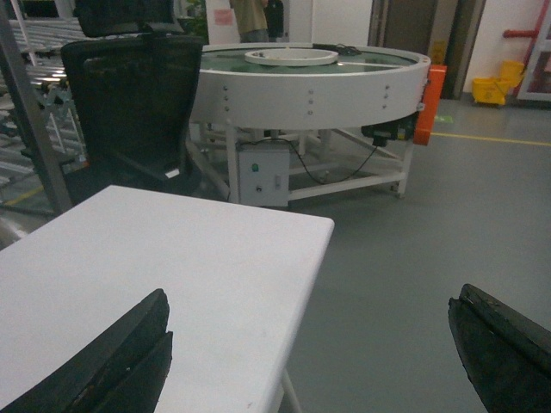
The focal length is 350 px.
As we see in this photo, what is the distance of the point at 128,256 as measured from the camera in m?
0.55

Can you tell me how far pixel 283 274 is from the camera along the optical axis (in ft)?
1.66

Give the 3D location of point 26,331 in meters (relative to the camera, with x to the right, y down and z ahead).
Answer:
(-0.311, 0.140, 0.418)

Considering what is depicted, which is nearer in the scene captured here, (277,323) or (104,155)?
(277,323)

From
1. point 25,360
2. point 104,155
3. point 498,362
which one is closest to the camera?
point 498,362

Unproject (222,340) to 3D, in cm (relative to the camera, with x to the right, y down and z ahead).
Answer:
(-7.1, 14.5, 40.4)

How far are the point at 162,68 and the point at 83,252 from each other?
2.570 feet

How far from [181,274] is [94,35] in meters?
0.88

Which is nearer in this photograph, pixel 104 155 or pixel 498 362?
pixel 498 362

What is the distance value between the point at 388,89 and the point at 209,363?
1.61 metres

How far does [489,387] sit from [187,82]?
1.37m

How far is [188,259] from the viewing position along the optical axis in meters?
0.54

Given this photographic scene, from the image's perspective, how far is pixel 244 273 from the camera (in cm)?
50.9

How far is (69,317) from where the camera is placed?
0.44 meters

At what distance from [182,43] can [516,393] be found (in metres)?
1.30

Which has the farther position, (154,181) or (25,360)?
(154,181)

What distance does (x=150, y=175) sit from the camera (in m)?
1.24

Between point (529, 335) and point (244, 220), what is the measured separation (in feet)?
1.88

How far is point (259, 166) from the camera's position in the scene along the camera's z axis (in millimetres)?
1779

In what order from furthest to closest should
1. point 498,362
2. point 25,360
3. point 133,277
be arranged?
1. point 133,277
2. point 25,360
3. point 498,362

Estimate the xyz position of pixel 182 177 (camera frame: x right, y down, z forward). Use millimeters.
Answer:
(-397, -150, 1364)

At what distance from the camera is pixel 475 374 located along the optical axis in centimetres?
9.7

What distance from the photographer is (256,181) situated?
71.68 inches
